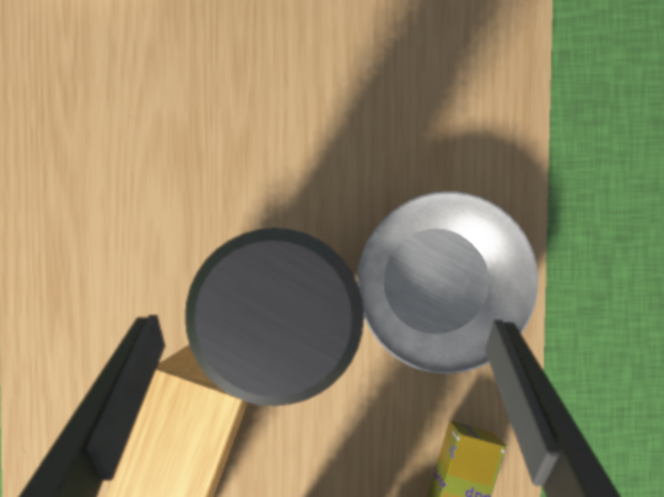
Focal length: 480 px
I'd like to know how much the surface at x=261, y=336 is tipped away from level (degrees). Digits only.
0

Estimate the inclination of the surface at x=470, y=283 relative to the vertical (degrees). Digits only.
90

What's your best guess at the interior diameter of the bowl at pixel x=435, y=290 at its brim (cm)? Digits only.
9.1

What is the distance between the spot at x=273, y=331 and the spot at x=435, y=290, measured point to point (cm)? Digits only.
15.3

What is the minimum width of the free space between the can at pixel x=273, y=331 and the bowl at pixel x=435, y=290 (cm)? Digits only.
0.6

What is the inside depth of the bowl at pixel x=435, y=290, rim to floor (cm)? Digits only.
2.5

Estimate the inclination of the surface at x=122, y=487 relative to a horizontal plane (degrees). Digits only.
0

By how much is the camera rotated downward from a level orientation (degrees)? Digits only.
88

